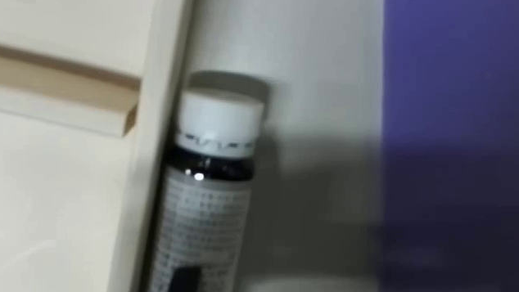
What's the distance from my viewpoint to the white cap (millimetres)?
146 millimeters
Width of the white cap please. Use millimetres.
21 millimeters
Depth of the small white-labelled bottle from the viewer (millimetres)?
149 millimeters
